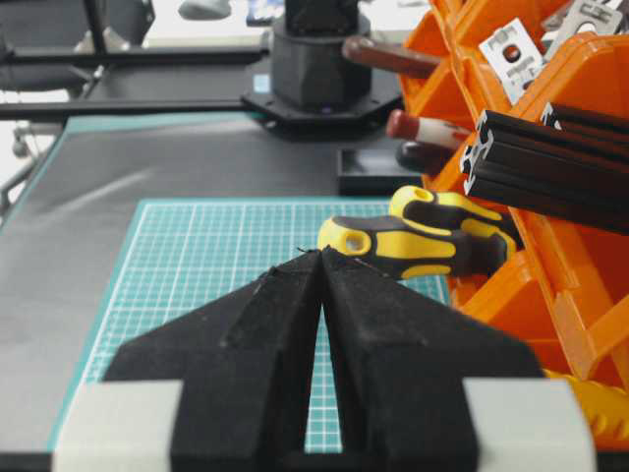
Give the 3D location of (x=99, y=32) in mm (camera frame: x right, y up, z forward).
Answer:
(-273, 275, 827)

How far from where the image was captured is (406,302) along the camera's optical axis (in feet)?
0.333

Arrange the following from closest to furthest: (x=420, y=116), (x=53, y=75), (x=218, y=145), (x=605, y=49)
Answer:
(x=605, y=49)
(x=420, y=116)
(x=218, y=145)
(x=53, y=75)

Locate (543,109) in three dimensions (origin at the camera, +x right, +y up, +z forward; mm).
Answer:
(76, 44, 209)

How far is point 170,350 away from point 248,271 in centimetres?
45.6

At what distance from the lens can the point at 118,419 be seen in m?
0.067

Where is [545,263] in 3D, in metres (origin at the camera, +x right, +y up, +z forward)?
(0.072, -0.006, 0.196)

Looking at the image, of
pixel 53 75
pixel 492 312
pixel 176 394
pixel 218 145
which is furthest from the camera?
pixel 53 75

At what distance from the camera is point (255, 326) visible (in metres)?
0.089

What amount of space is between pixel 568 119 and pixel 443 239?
107 mm

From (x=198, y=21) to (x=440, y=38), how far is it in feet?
2.278

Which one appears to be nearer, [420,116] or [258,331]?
[258,331]

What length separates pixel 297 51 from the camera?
2.242 ft

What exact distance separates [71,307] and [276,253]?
172 mm

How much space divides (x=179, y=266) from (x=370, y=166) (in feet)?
0.710

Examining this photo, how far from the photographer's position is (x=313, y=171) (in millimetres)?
646

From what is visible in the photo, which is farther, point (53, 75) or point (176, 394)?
point (53, 75)

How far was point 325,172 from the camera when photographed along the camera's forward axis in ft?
2.114

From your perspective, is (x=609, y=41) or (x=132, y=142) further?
(x=132, y=142)

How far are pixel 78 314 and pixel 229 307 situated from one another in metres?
0.437

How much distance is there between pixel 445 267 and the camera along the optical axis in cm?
30.3

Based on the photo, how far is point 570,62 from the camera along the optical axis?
0.202 m

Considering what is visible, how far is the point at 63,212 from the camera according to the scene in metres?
0.600
